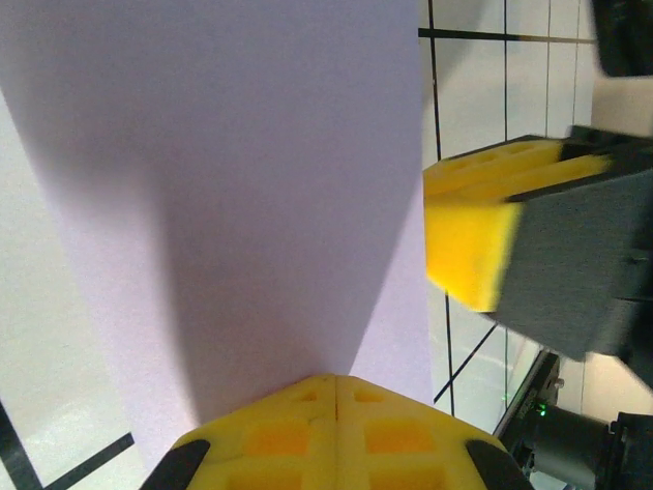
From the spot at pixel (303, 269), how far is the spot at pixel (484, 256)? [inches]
2
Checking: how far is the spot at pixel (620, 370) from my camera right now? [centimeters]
63
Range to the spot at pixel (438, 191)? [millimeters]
130
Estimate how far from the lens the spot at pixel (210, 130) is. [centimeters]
8
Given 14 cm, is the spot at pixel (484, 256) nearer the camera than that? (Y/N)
Y
